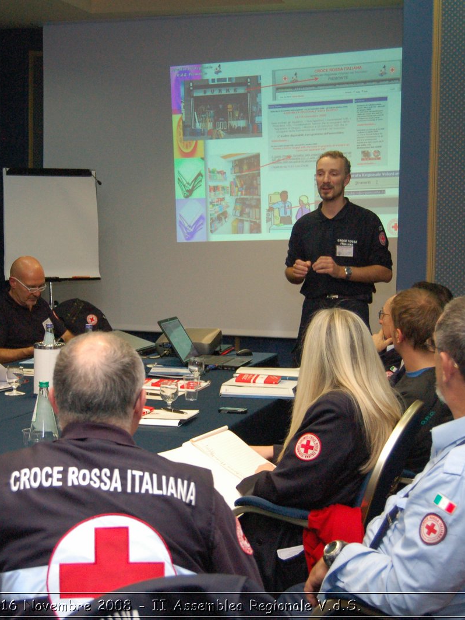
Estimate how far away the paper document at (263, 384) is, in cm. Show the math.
Opposite edges: (224, 382), (295, 385)
Real size ≈ 31.6 cm
Size in the image = √((295 - 224)² + (385 - 382)²) = 71 px
Focal length ≈ 790 px
Depth = focal length × real size / size in the image = 790 × 31.6 / 71 = 351.6 cm
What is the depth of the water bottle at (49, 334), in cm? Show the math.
Opposite edges: (46, 318), (48, 346)
Real size ≈ 11.5 cm
Size in the image = √((48 - 46)² + (346 - 318)²) = 28 px
Depth = focal length × real size / size in the image = 790 × 11.5 / 28 = 324.5 cm
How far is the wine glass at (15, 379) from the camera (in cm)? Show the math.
Opposite edges: (15, 366), (15, 396)
Real size ≈ 12.6 cm
Size in the image = 396 - 366 = 30 px
Depth = focal length × real size / size in the image = 790 × 12.6 / 30 = 331.8 cm
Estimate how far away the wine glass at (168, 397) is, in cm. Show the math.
Opposite edges: (169, 380), (169, 411)
Real size ≈ 12.0 cm
Size in the image = 411 - 380 = 31 px
Depth = focal length × real size / size in the image = 790 × 12.0 / 31 = 305.8 cm
